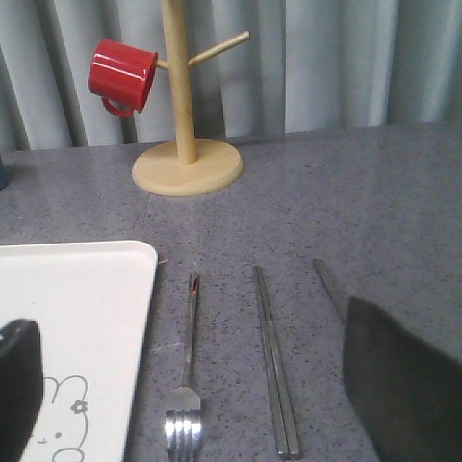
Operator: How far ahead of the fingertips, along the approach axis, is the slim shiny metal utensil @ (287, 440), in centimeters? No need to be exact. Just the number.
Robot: 14
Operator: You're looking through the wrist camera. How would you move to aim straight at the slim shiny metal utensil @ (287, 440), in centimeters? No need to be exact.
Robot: 6 right, then 17 down
